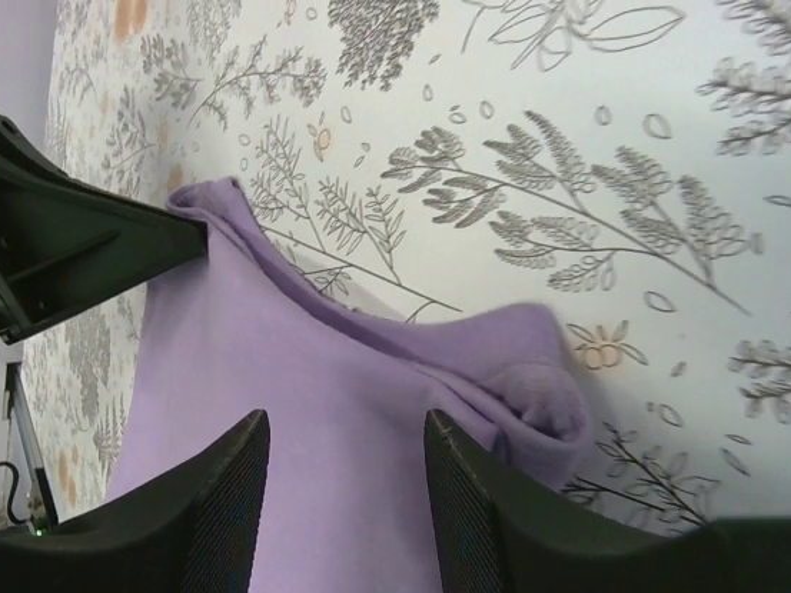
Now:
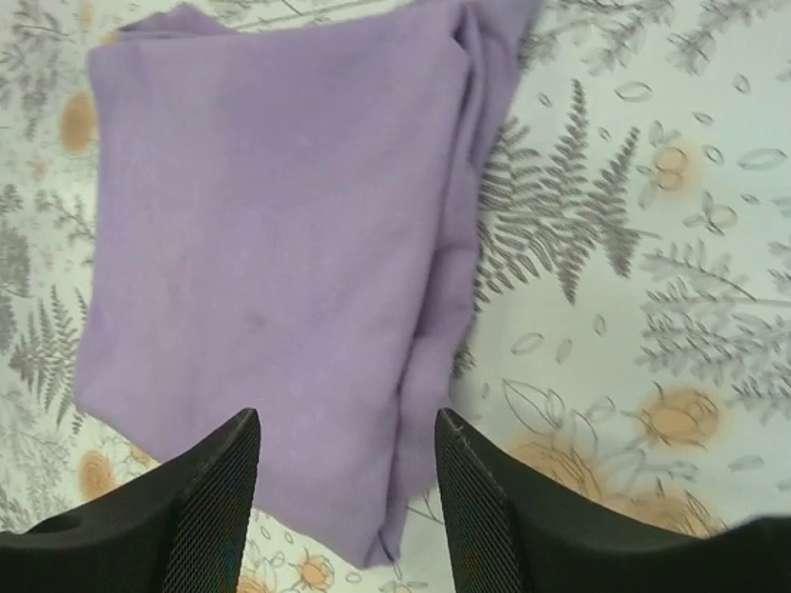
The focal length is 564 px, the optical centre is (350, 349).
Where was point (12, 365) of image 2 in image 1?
[94, 440]
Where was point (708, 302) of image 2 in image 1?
out of view
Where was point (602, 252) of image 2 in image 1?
out of view
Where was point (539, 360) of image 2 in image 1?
out of view
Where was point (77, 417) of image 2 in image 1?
hidden
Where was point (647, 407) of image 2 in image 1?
out of view
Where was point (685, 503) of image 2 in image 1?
out of view
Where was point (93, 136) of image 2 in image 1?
hidden
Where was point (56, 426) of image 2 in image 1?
hidden
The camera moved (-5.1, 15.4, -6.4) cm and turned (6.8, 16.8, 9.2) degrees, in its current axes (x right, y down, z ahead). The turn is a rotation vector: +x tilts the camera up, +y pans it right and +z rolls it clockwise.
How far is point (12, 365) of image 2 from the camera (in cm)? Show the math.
Match in image 1: (94, 440)
Lens distortion: small
Without the rotation = (94, 440) rotated by (-6.8, -16.8, -9.2) degrees = (-128, 603)
Disparity in y = 603 - 365 = 238 px
Pixels from centre = 603 - 349 = 254 px
Depth = (focal length * move down - pixels from centre * move ahead) / disparity = (564 * 15.4 - 254 * (-6.4)) / 238 = (8685.6 - (-1625.6)) / 238 = 10311.2 / 238 = 43.3 cm
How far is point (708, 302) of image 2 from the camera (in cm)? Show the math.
Match in image 1: out of view, so can't triangulate
Depth ≈ 17.6 cm
